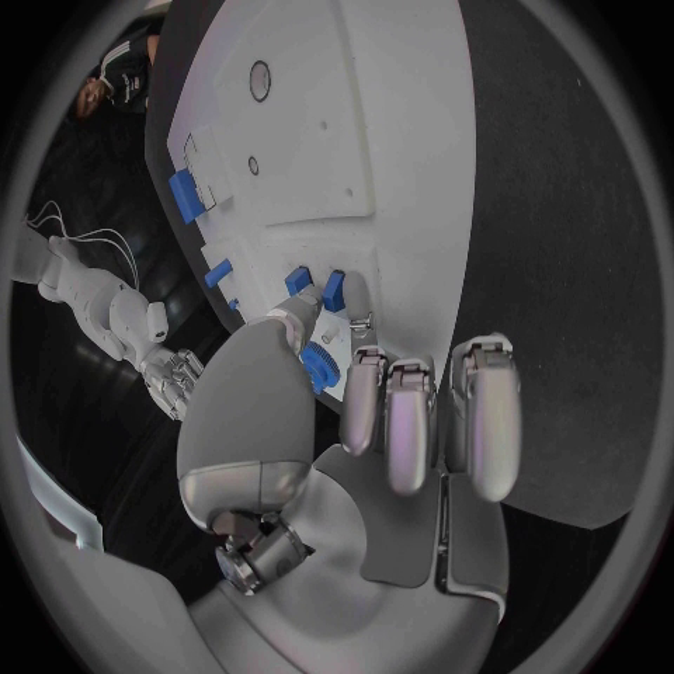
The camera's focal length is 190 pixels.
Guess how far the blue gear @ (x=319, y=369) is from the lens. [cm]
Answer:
22.6 cm
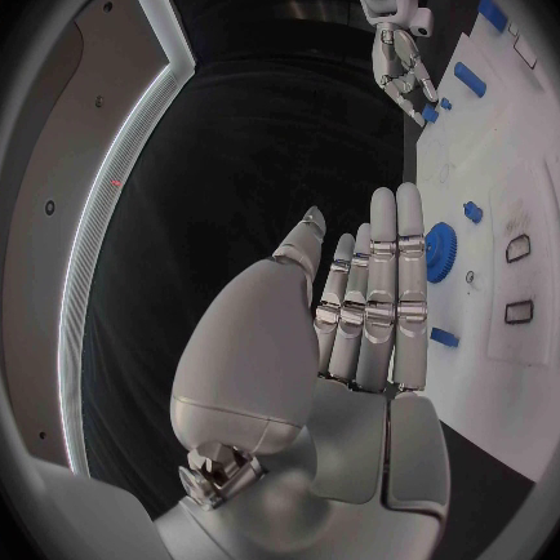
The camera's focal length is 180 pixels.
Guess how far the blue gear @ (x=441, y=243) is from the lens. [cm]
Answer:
14.4 cm
